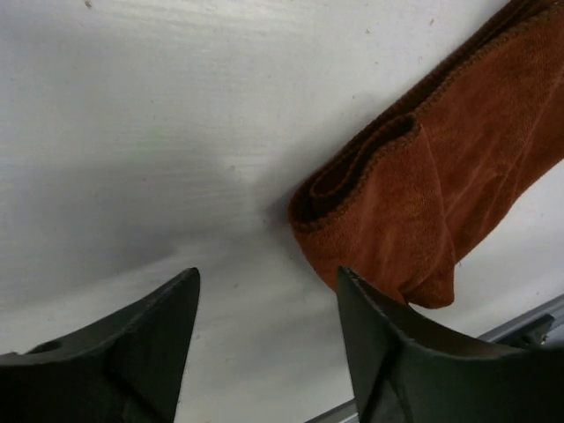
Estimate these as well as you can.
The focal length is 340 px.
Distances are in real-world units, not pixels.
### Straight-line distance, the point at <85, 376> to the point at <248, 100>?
11.8 cm

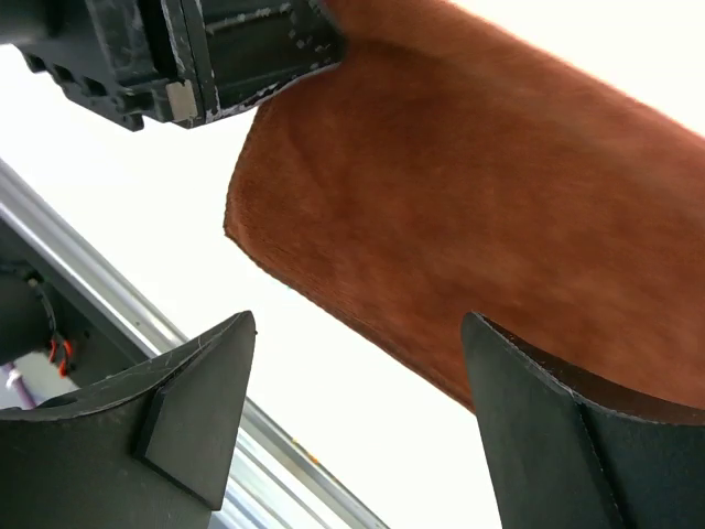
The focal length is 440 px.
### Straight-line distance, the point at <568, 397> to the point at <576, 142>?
12.2 cm

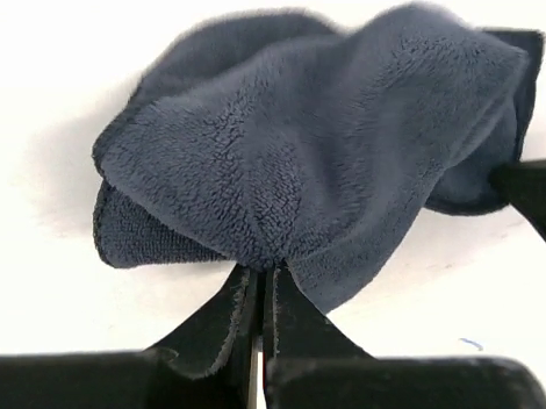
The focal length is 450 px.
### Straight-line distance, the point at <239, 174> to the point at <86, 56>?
11.0 cm

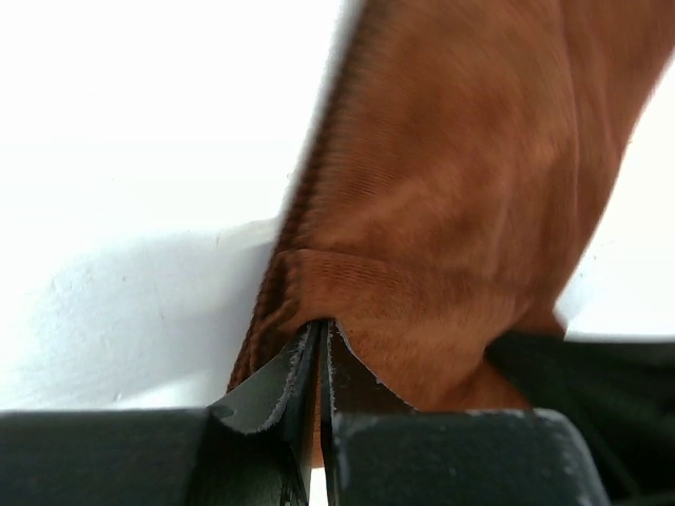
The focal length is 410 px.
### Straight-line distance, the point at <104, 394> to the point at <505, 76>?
19.5 cm

